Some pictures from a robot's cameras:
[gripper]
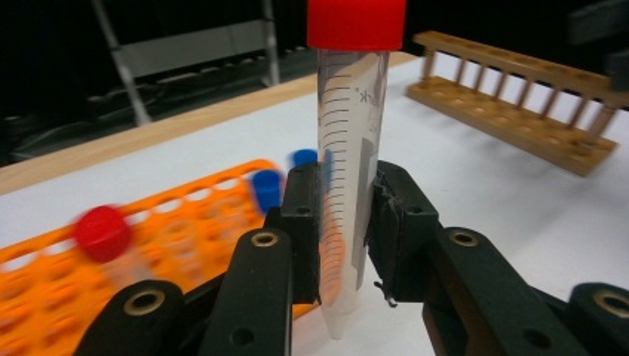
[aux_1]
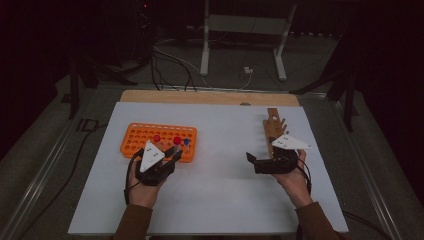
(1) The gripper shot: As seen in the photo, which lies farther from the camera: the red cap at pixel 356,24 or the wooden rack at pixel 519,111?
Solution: wooden rack
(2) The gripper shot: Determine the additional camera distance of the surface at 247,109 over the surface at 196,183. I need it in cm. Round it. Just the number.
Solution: 24
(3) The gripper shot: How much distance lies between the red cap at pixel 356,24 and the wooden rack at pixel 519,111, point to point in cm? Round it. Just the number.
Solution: 43
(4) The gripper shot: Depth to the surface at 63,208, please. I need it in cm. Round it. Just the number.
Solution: 30
